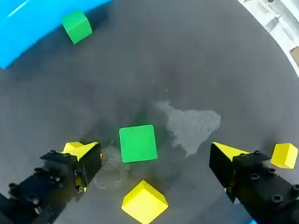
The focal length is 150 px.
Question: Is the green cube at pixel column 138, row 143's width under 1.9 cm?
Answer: no

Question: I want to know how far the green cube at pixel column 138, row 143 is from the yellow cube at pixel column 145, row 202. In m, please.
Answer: Best guess: 0.052 m.

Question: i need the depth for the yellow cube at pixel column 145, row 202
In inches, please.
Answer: That's 4.0 in.

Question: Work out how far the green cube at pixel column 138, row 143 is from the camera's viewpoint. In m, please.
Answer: Around 0.118 m.

